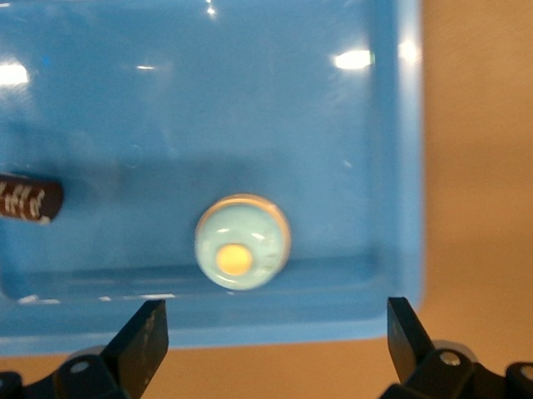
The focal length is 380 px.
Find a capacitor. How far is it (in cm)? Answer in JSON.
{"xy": [23, 199], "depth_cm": 24.9}
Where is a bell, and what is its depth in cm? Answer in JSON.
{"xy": [242, 243], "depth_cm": 23.4}
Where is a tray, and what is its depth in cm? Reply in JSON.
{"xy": [396, 109], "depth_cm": 23.3}
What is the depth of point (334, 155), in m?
0.264
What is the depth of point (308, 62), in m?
0.254
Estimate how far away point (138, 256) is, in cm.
27.7
